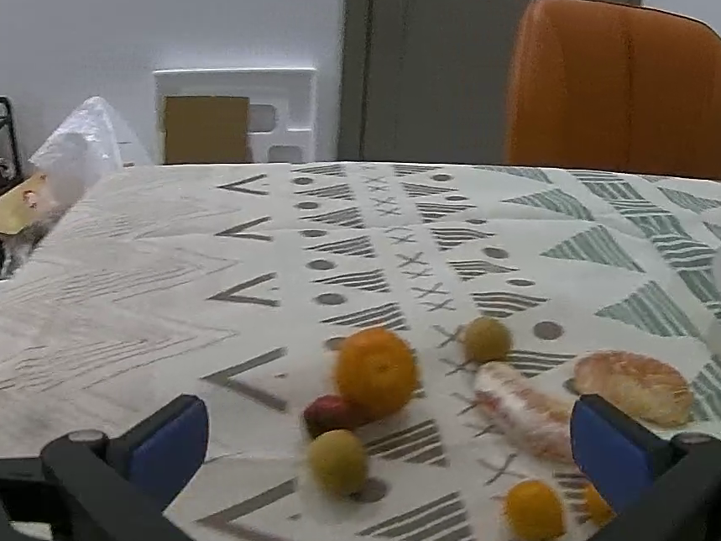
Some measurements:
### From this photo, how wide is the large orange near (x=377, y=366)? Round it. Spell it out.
Four centimetres

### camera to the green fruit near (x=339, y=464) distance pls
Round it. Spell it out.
Twenty-five centimetres

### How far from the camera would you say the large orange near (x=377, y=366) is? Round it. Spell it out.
Twenty-nine centimetres

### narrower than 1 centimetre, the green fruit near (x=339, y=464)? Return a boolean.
False

